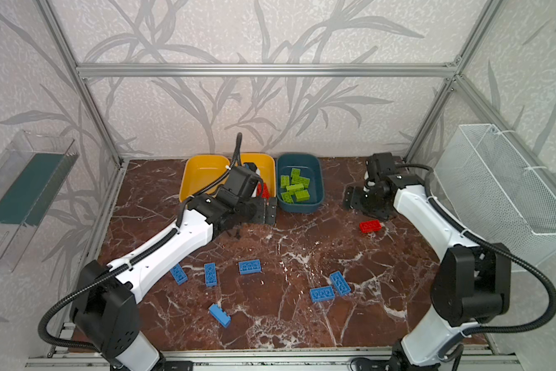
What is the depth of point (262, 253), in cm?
96.9
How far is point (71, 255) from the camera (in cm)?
97.4
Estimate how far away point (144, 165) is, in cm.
122.0
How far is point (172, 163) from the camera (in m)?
1.222
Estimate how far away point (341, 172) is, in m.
1.199
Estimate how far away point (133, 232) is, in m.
1.020
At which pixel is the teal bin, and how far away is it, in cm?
(308, 206), 107.7 cm
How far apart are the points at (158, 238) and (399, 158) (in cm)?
107.8
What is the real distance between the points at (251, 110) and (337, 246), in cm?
55.7
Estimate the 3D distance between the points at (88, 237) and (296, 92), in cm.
87.6
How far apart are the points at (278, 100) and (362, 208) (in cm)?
48.7
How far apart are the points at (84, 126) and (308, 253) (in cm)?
86.9
